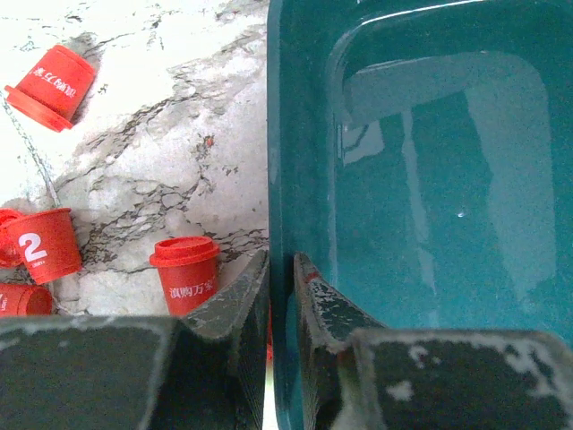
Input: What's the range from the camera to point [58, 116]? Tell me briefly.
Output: Estimated at 195 mm.
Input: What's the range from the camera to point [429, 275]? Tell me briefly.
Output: Estimated at 183 mm.
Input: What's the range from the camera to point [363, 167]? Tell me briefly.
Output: Estimated at 191 mm.
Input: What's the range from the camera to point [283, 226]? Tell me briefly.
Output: Estimated at 141 mm.
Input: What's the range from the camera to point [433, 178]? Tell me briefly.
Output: Estimated at 185 mm.
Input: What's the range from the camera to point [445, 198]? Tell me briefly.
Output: Estimated at 183 mm.
